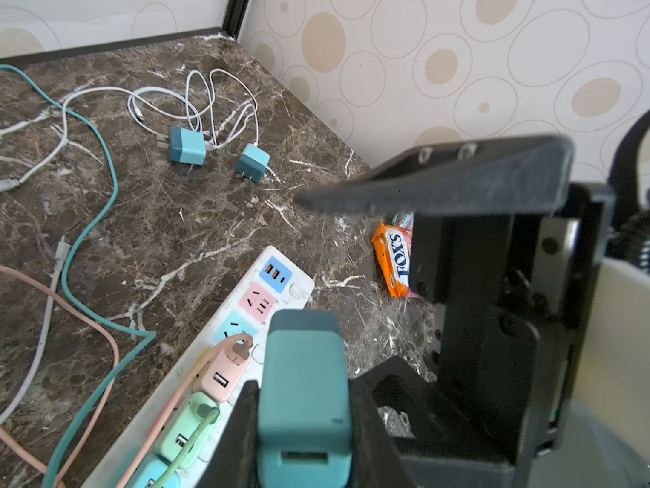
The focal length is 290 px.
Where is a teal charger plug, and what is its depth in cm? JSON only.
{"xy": [304, 407], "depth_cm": 7.5}
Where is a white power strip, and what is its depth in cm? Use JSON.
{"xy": [233, 320], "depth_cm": 29.5}
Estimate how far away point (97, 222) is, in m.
0.308
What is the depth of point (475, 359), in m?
0.122
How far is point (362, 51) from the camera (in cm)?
60.0
